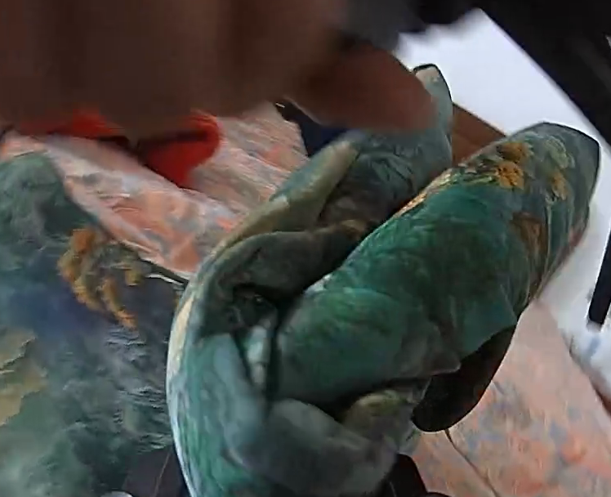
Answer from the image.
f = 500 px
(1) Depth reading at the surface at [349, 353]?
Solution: 2.8 in
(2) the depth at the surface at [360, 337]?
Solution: 2.7 in
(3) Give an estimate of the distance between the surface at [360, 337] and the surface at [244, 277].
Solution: 0.8 in
